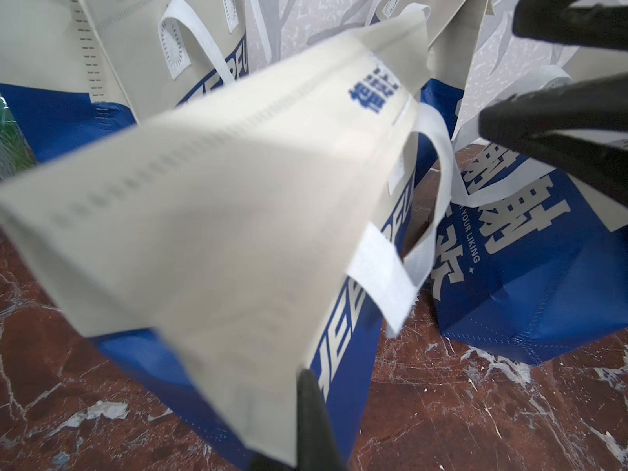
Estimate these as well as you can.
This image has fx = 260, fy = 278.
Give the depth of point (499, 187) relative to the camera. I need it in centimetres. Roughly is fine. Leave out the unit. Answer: 25
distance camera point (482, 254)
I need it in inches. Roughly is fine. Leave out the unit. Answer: 10
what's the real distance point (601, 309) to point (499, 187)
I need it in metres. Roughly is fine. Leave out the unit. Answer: 0.12
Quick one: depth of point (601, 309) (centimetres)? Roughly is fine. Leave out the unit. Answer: 24
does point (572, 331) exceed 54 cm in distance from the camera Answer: no
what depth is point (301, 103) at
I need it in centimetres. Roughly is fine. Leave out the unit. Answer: 7
